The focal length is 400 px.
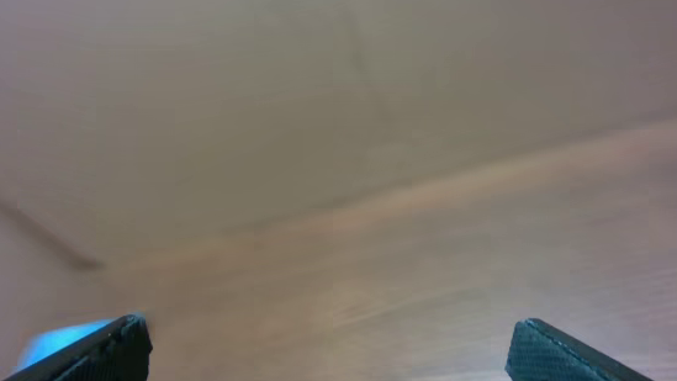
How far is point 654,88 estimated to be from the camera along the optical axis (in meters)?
0.622

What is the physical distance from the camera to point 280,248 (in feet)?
2.602

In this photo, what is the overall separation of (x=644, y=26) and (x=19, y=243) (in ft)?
4.321

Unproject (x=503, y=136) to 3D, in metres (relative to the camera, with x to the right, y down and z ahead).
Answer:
(0.285, -0.094, 0.696)

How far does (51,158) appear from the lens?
80.0 cm

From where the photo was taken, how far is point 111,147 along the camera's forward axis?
2.529 feet

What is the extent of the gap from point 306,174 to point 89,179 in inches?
18.46

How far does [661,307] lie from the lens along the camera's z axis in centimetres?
45.2

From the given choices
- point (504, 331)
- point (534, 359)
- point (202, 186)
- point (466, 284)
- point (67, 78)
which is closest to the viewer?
point (534, 359)

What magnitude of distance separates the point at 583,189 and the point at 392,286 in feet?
1.055

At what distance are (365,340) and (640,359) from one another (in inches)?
12.52

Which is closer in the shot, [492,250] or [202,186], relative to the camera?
[492,250]

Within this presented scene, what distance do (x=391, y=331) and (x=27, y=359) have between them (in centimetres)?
75.5

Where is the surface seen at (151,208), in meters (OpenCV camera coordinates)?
(-0.416, 0.041, 0.876)

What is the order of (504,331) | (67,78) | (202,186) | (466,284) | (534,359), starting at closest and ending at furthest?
1. (534,359)
2. (504,331)
3. (466,284)
4. (67,78)
5. (202,186)

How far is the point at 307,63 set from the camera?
637mm

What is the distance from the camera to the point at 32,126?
74.9 cm

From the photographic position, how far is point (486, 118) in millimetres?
678

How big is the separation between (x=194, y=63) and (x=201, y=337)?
18.67 inches

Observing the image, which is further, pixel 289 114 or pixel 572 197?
pixel 289 114

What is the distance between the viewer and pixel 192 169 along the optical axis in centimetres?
79.5

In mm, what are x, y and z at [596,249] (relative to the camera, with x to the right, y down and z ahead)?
(340, 78, 531)
